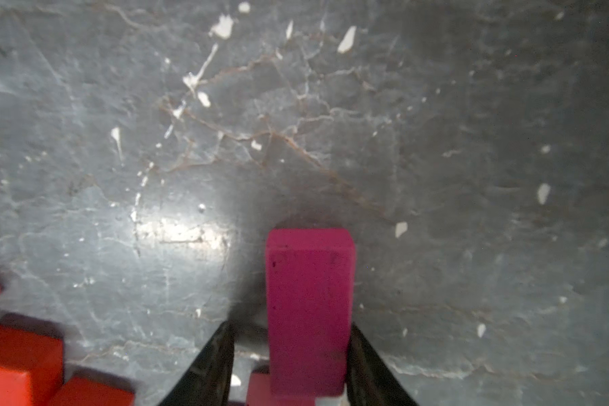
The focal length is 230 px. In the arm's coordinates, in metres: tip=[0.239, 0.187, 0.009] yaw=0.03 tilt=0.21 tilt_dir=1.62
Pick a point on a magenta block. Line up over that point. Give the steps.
Magenta block: at (308, 299)
Spot straight below the gripper: (293, 333)
Error right in the picture ≈ 0.006 m
Error up in the picture ≈ 0.026 m
Picture right, in the arm's axes = (cos(yaw), sin(yaw)) = (cos(0.03), sin(0.03)) = (1.000, 0.030)
Picture up, in the arm's axes = (-sin(yaw), cos(yaw)) = (-0.030, 1.000)
Move = error right · picture right + error up · picture up = 0.006 · (1.000, 0.030) + 0.026 · (-0.030, 1.000) = (0.005, 0.026) m
New position = tip + move = (0.239, 0.187) + (0.005, 0.026) = (0.244, 0.213) m
Length of the move = √(0.005² + 0.026²) = 0.026 m
Already lined up (within 0.02 m)? 0.026 ≥ 0.02, so no
